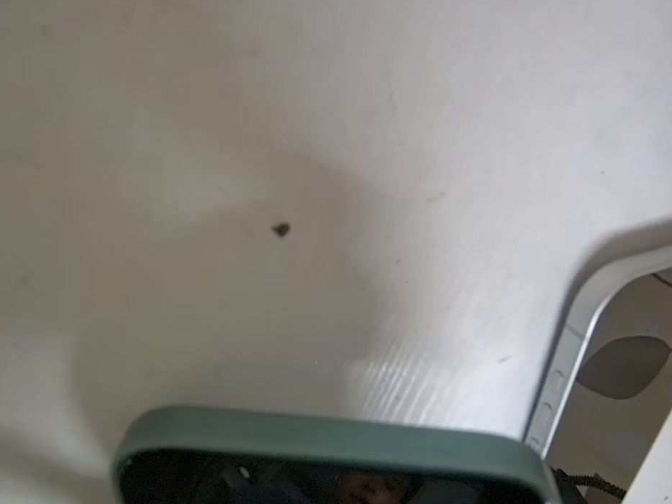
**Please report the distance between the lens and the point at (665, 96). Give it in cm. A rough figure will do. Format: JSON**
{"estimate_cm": 11}

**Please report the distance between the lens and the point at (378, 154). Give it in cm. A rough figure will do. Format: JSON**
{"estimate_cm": 9}

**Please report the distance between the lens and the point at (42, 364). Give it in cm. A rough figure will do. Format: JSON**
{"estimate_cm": 8}

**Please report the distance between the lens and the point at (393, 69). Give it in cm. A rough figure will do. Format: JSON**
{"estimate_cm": 8}

